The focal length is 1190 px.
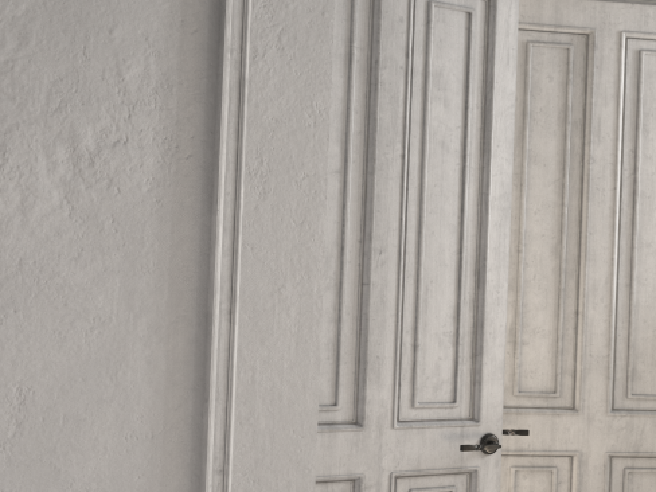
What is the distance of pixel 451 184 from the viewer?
14.4 feet

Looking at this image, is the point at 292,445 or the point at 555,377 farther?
the point at 555,377

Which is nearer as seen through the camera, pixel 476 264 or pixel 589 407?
pixel 476 264

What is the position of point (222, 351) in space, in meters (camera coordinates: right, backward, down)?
(-0.34, -3.93, 0.34)

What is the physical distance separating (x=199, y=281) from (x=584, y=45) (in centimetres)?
206

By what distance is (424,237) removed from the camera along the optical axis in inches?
170

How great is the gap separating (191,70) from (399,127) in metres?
0.79

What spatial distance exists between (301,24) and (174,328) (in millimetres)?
1104

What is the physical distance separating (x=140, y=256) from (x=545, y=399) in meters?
1.94

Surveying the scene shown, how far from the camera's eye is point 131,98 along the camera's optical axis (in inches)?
150

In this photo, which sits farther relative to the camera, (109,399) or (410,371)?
(410,371)

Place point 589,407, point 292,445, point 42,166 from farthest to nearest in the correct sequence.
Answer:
point 589,407 > point 292,445 > point 42,166

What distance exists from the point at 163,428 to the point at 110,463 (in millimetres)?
191

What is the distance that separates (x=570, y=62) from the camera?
16.2 feet

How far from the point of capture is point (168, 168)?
3.86 meters

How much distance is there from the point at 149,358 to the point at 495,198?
4.71ft

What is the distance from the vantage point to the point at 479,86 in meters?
4.44

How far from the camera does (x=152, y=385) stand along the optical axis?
383 centimetres

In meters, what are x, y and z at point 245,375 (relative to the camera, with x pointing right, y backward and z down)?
(-0.27, -3.97, 0.43)

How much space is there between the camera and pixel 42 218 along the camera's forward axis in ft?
12.1

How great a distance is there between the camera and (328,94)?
4116 mm

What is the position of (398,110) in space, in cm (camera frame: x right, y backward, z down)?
(25, -426, -48)

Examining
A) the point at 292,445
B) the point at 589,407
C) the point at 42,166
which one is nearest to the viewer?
the point at 42,166
